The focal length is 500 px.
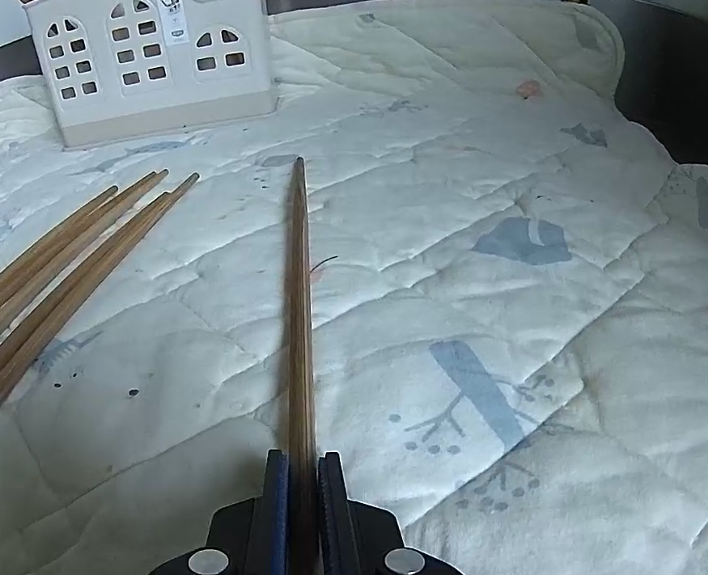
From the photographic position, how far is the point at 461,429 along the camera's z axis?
0.441ft

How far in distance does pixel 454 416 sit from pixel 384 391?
22 mm

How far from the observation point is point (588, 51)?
0.379 meters

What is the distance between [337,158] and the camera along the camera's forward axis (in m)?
0.294

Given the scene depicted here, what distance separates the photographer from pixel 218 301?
18.6 cm

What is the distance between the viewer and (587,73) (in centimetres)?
39.5

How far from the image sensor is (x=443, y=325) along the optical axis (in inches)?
6.67

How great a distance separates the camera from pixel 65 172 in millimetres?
327

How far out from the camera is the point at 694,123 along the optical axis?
40.7 centimetres

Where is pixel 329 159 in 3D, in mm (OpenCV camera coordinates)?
(-13, -77, 295)

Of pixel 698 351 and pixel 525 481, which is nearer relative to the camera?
pixel 525 481

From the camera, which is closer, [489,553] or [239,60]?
[489,553]

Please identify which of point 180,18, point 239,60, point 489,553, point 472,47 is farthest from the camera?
point 472,47

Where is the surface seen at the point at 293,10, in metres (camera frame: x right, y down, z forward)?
(-0.047, -0.253, 0.399)

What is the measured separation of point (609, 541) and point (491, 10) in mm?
410

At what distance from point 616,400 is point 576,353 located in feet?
0.074

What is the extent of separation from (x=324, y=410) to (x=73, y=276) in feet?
0.465
